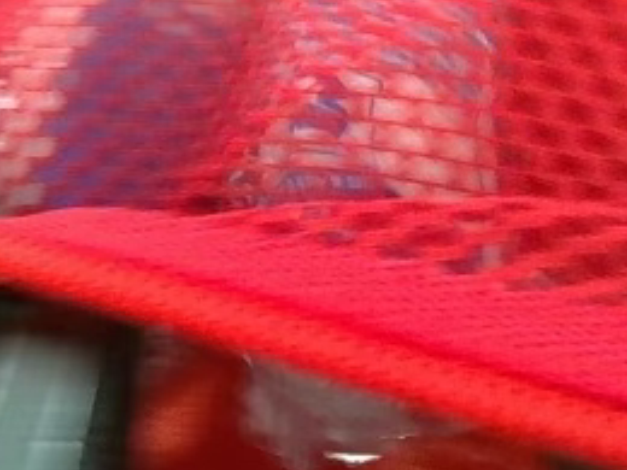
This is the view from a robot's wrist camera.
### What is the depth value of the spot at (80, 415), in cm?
Approximately 6 cm.

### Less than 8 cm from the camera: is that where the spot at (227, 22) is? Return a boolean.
False

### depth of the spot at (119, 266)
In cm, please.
Approximately 7 cm.

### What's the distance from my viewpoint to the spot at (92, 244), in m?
Approximately 0.07 m.

